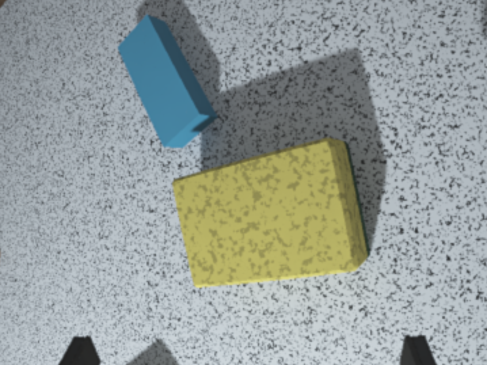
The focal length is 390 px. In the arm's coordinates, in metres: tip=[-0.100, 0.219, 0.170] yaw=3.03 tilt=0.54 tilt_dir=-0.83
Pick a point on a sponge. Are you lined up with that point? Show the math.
Sponge: at (273, 216)
Going straight down, the gripper lands at: (333, 278)
Gap right in the picture ≈ -0.021 m
Gap up in the picture ≈ 0.038 m
Picture right, in the arm's axes = (cos(yaw), sin(yaw)) = (cos(3.03), sin(3.03)) = (-0.994, 0.111)
Picture up, in the arm's axes = (-sin(yaw), cos(yaw)) = (-0.111, -0.994)
Move = gap right * picture right + gap up * picture up = -0.021 * (-0.994, 0.111) + 0.038 * (-0.111, -0.994) = (0.017, -0.040) m
Target = tip + move = (-0.100, 0.219) + (0.017, -0.040) = (-0.083, 0.179) m
Length of the move = sqrt(0.017^2 + (-0.040)^2) = 0.043 m
Lined up (within 0.02 m)? 0.043 >= 0.02, so no
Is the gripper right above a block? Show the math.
Block: at (166, 83)
Going straight down, the gripper lands at: (333, 278)
Gap right in the picture ≈ -0.099 m
Gap up in the picture ≈ 0.117 m
Picture right, in the arm's axes = (cos(yaw), sin(yaw)) = (cos(3.03), sin(3.03)) = (-0.994, 0.111)
Picture up, in the arm's axes = (-sin(yaw), cos(yaw)) = (-0.111, -0.994)
Move = gap right * picture right + gap up * picture up = -0.099 * (-0.994, 0.111) + 0.117 * (-0.111, -0.994) = (0.085, -0.127) m
Target = tip + move = (-0.100, 0.219) + (0.085, -0.127) = (-0.015, 0.092) m
Length of the move = sqrt(0.085^2 + (-0.127)^2) = 0.153 m
Lined up (within 0.02 m)? 0.153 >= 0.02, so no
